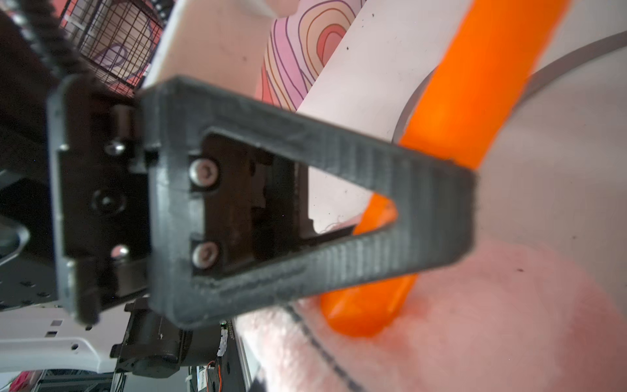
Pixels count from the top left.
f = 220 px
Input: Give me the depth of the spot at pixel (346,100). Reply in plain English.
Output: About 40.5cm from the camera.
Input: Checking: how far is the spot at pixel (381,89) from the spot at pixel (213,359)? Reply in plain English.
Output: 48.4cm or so.
Input: depth of the spot at pixel (213,359)
Reply in plain English.
Output: Maybe 34.9cm.
Input: The spot at pixel (425,60) from the spot at pixel (279,54), distance? Reply in plain English.
Output: It's about 34.6cm.
Input: camera to the spot at pixel (425,60) distance pls
Reply in plain English.
Output: Somewhere near 31.3cm.
